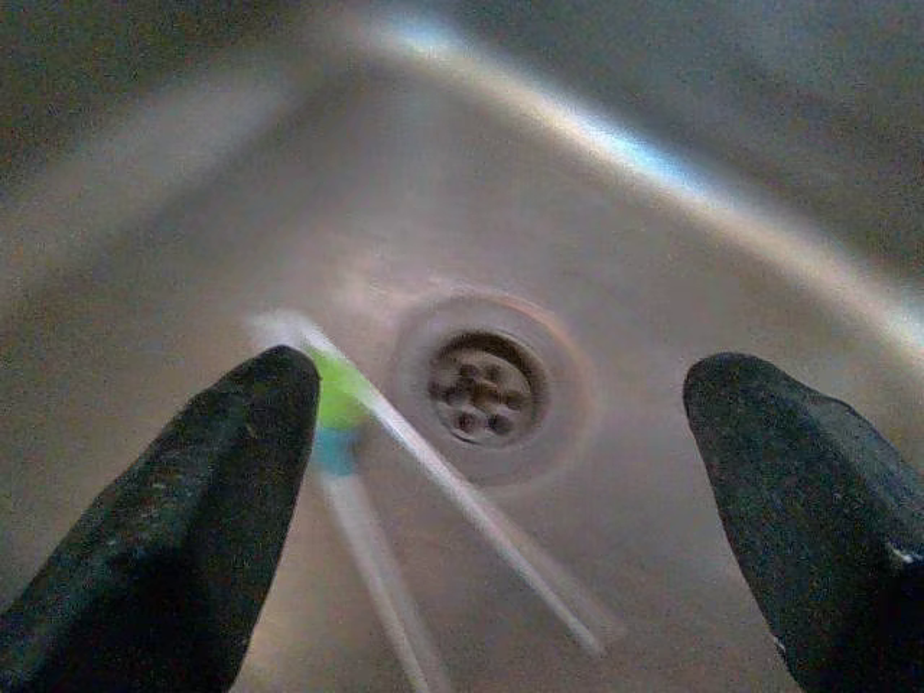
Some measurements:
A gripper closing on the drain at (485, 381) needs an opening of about 2 inches.
